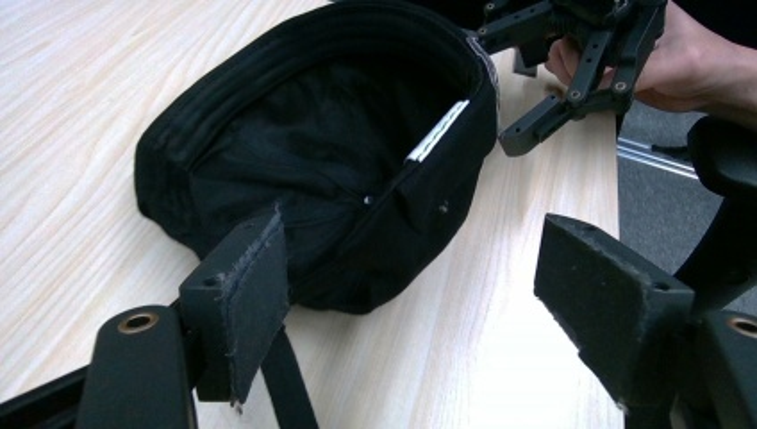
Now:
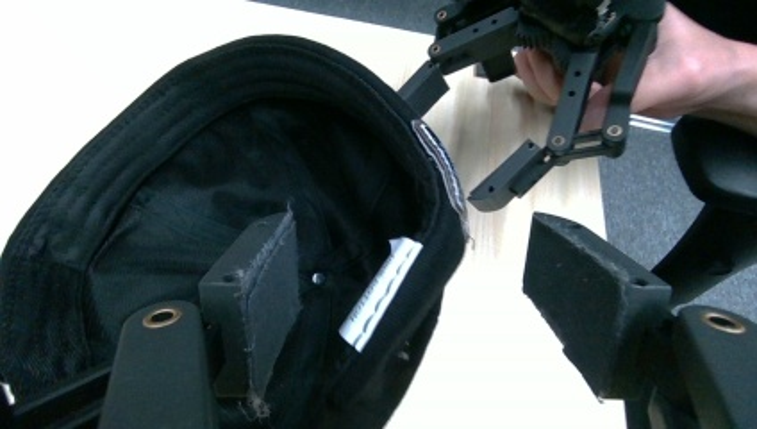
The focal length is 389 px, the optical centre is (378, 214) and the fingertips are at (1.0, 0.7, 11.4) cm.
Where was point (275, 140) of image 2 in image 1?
[345, 93]
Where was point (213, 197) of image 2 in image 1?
[289, 134]
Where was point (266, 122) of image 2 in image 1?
[341, 77]
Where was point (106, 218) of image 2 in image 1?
[209, 134]
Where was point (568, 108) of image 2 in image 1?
[585, 70]
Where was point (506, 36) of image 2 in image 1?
[541, 23]
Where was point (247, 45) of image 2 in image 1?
[340, 6]
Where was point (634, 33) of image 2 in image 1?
[642, 14]
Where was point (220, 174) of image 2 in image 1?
[297, 116]
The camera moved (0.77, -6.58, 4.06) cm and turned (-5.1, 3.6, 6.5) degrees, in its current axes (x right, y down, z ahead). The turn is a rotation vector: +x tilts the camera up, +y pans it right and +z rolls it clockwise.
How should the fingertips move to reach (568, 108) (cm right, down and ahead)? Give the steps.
In image 1: (585, 70)
Lens distortion: small
Corrected for the turn = (585, 70) rotated by (5.1, -3.6, -6.5) degrees = (543, 13)
Shift in y = 13 − 108 = -95 px
Pixels from centre = 13 − 214 = -201 px
Depth = (focal length × move down − pixels from centre × move ahead) ÷ shift = (389 × (-6.58) − (-201) × 4.06) ÷ (-95) = (-2559.62 − (-816.06)) ÷ (-95) = -1743.56 ÷ (-95) = 18.4 cm
Right of the camera = (x − centre x) × depth ÷ focal length = (568 − 378) × 18.4 ÷ 389 = 9.0 cm
Down from the camera = (y − centre y) × depth ÷ focal length = (108 − 214) × 18.4 ÷ 389 = -5.0 cm
Offset = (right, down, depth) − fingertips = (9.0, -5.0, 18.4) − (1.0, 0.7, 11.4) = (8.0, -5.7, 7.0) cm
Is that point where the fingertips would close? no
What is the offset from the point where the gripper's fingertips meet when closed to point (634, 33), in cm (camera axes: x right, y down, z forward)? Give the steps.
In image 1: (642, 14)
Lens distortion: small
Corrected for the turn = (642, 14) rotated by (5.1, -3.6, -6.5) degrees = (595, -51)
Shift in y = -51 − 33 = -84 px
Pixels from centre = -51 − 214 = -265 px
Depth = (focal length × move down − pixels from centre × move ahead) ÷ shift = (389 × (-6.58) − (-265) × 4.06) ÷ (-84) = (-2559.62 − (-1075.9)) ÷ (-84) = -1483.72 ÷ (-84) = 17.7 cm
Right of the camera ≈ 11.8 cm
Down from the camera ≈ -8.3 cm
Offset = (right, down, depth) − fingertips = (11.8, -8.3, 17.7) − (1.0, 0.7, 11.4) = (10.8, -9.0, 6.3) cm
Is that point where the fingertips would close? no
